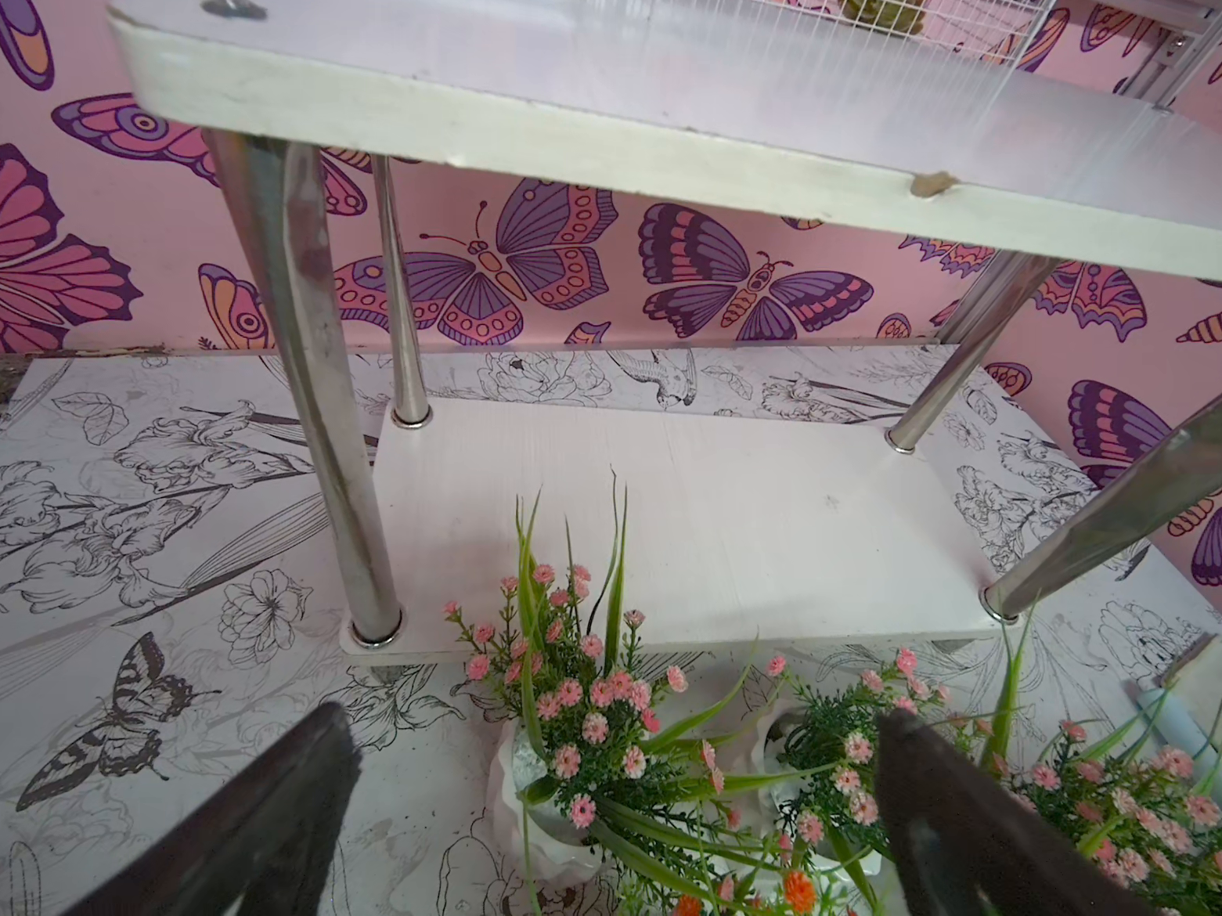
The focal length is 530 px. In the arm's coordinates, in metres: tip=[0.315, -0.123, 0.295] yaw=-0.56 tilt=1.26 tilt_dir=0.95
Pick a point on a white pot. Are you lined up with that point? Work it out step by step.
White pot: pixel (565, 865)
Where the gripper would land, going straight down: (509, 913)
Error right in the image ≈ 0.020 m
Error up in the image ≈ 0.010 m
Image right, in the arm's axes = (cos(yaw), sin(yaw)) = (cos(-0.56), sin(-0.56)) = (0.847, -0.531)
Image up, in the arm's axes = (-sin(yaw), cos(yaw)) = (0.531, 0.847)
Move = error right × image right + error up × image up = 0.020 × (0.847, -0.531) + 0.010 × (0.531, 0.847) = (0.022, -0.002) m
Goal = tip + move = (0.315, -0.123) + (0.022, -0.002) = (0.337, -0.125) m
Distance to move = √(0.022² + (-0.002)²) = 0.022 m
Lined up (within 0.02 m)? 0.022 ≥ 0.02, so no
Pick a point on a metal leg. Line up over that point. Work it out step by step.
Metal leg: pixel (268, 170)
Where the gripper would land, going straight down: (509, 913)
Error right in the image ≈ -0.093 m
Error up in the image ≈ 0.097 m
Image right, in the arm's axes = (cos(yaw), sin(yaw)) = (cos(-0.56), sin(-0.56)) = (0.847, -0.531)
Image up, in the arm's axes = (-sin(yaw), cos(yaw)) = (0.531, 0.847)
Move = error right × image right + error up × image up = -0.093 × (0.847, -0.531) + 0.097 × (0.531, 0.847) = (-0.027, 0.132) m
Goal = tip + move = (0.315, -0.123) + (-0.027, 0.132) = (0.288, 0.009) m
Distance to move = √((-0.027)² + 0.132²) = 0.135 m
Already lined up (within 0.02 m)? 0.135 ≥ 0.02, so no
